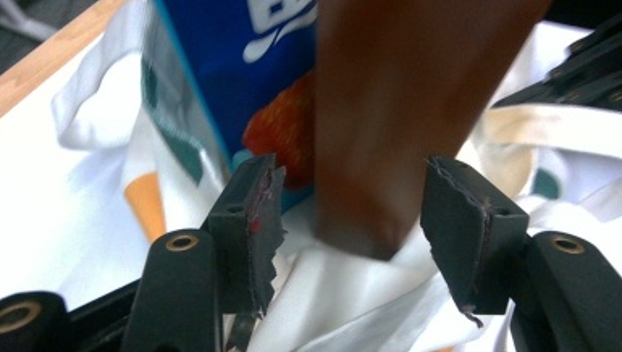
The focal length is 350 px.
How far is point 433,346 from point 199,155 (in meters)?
0.120

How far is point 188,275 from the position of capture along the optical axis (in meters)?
0.062

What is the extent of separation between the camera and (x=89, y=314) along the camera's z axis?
0.208ft

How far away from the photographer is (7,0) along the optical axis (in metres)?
1.283

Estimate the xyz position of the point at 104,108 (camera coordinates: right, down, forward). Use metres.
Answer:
(-0.145, -0.047, 0.247)

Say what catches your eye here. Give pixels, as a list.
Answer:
- brown box [398, 115]

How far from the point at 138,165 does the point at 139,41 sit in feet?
0.355

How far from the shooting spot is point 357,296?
0.517 ft

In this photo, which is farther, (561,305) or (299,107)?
(299,107)

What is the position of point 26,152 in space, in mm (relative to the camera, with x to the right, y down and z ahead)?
(-220, -18, 274)

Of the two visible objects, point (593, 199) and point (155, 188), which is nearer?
point (155, 188)

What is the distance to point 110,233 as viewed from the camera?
234mm

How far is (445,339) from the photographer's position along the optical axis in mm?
143

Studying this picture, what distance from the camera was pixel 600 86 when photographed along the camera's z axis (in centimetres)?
19.9

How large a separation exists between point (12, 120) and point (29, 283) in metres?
0.154

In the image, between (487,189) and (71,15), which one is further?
(71,15)

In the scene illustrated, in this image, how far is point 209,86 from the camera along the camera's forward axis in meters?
0.120

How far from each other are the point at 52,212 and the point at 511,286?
28.0 centimetres
